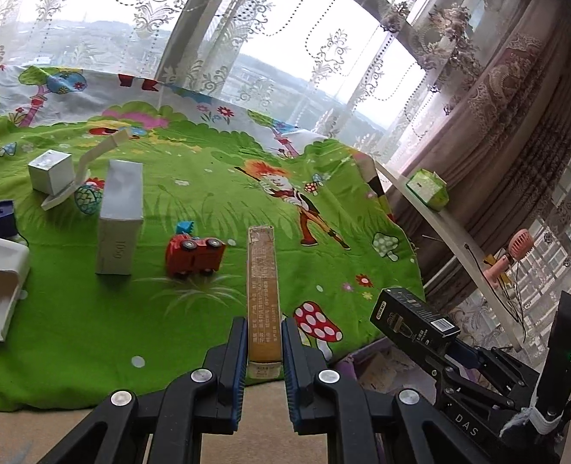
depth of the long flat dental carton at [262, 283]	4.5 inches
the tall white box at [120, 219] depth from viewpoint	6.4 inches
straight-line distance the black carton at [414, 323] to the white cube box at [49, 171]	14.8 inches
pixel [63, 115] or the red toy truck at [193, 253] in front	the red toy truck at [193, 253]
relative depth pixel [438, 252] wrt the black carton at [414, 323]	41.7 inches
camera-to-white cube box at [49, 171] distance	7.3 inches
